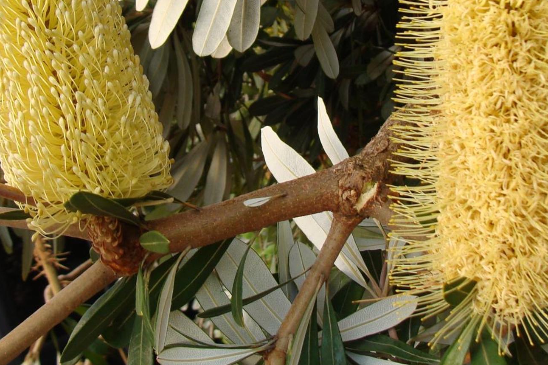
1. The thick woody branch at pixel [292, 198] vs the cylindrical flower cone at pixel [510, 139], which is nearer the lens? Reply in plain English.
That's the cylindrical flower cone.
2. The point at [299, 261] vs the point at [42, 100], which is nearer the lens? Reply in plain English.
That's the point at [42, 100].
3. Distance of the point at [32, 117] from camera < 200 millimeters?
No
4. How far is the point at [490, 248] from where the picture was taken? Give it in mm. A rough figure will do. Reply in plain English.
Looks like 296 millimeters.
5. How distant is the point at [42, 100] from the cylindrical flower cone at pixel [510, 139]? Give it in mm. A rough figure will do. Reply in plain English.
Straight line: 148 millimeters.
